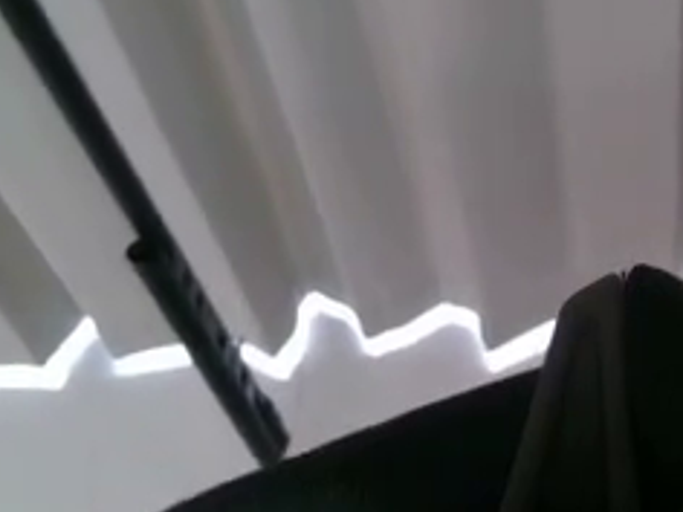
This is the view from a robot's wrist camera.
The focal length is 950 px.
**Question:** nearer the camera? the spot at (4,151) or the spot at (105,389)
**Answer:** The spot at (4,151)

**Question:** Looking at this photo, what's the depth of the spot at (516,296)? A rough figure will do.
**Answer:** About 1.3 m

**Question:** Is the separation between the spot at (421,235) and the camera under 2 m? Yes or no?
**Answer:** Yes

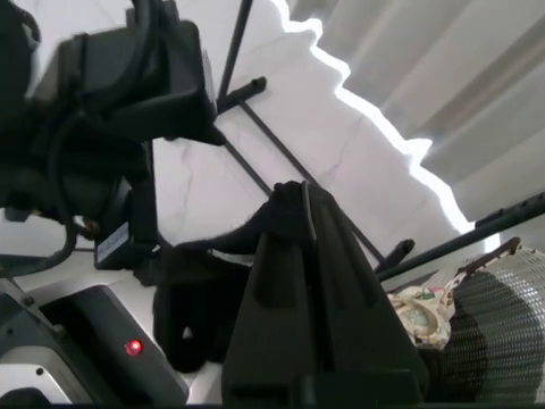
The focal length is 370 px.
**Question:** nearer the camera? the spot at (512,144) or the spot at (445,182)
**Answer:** The spot at (512,144)

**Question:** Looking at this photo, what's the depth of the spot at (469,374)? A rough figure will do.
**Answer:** About 1.0 m

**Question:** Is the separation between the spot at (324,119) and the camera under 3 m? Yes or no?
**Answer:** Yes

